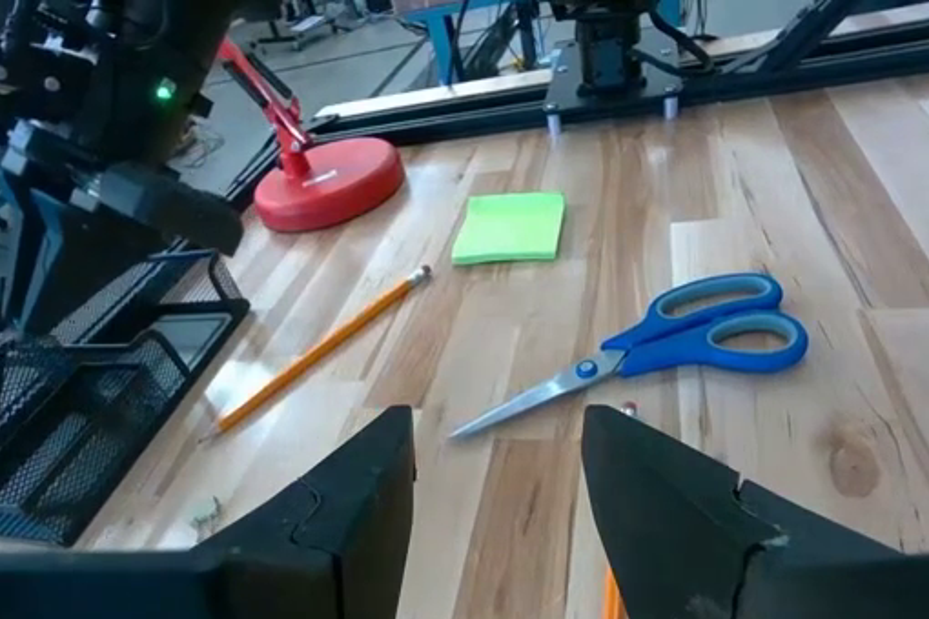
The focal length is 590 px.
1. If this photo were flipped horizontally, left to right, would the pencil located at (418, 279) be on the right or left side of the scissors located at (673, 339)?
Right.
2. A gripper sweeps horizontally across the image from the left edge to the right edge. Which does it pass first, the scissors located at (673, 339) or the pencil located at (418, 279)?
The pencil.
